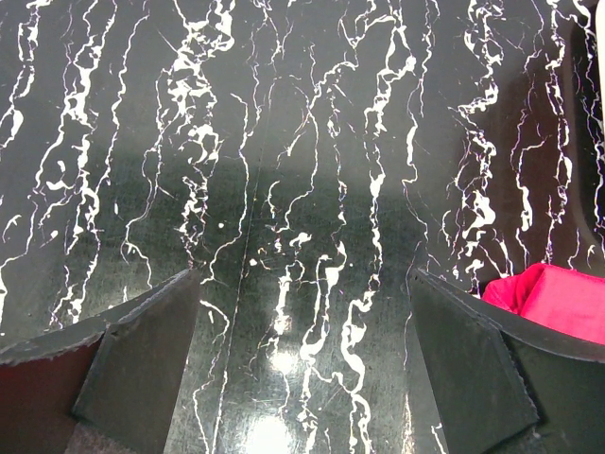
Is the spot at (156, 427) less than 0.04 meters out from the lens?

no

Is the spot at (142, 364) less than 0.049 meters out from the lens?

no

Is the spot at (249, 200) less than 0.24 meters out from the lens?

no

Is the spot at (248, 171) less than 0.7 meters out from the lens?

yes

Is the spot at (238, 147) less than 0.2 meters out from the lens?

no

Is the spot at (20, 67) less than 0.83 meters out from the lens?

yes

